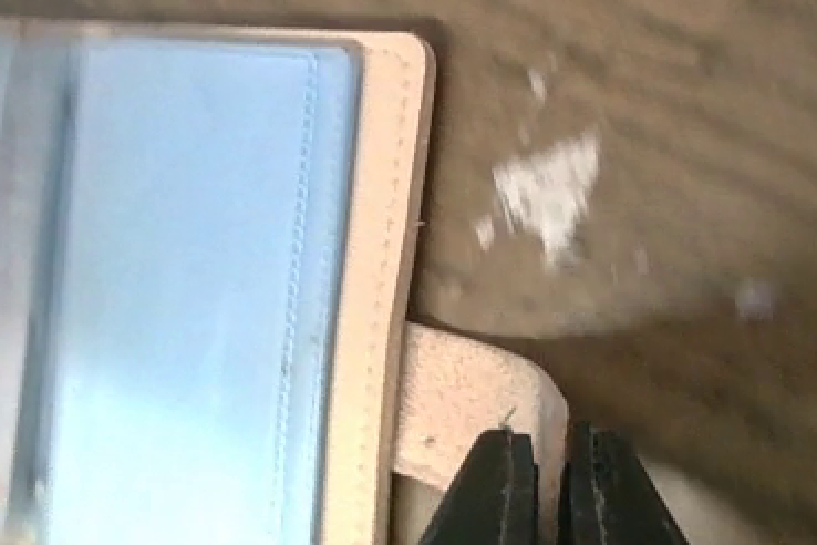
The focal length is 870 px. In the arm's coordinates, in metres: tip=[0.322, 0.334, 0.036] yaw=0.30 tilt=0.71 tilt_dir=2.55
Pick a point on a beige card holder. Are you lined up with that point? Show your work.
Beige card holder: pixel (415, 391)
Going straight down, the gripper lands at: (619, 448)
Gap right in the picture ≈ -0.032 m
Gap up in the picture ≈ 0.006 m
Picture right, in the arm's axes = (cos(yaw), sin(yaw)) = (cos(0.30), sin(0.30)) = (0.955, 0.296)
Picture up, in the arm's axes = (-sin(yaw), cos(yaw)) = (-0.296, 0.955)
Move = gap right × picture right + gap up × picture up = -0.032 × (0.955, 0.296) + 0.006 × (-0.296, 0.955) = (-0.032, -0.004) m
New position = tip + move = (0.322, 0.334) + (-0.032, -0.004) = (0.290, 0.330) m
Length of the move = √((-0.032)² + (-0.004)²) = 0.032 m
Lined up (within 0.02 m)? 0.032 ≥ 0.02, so no
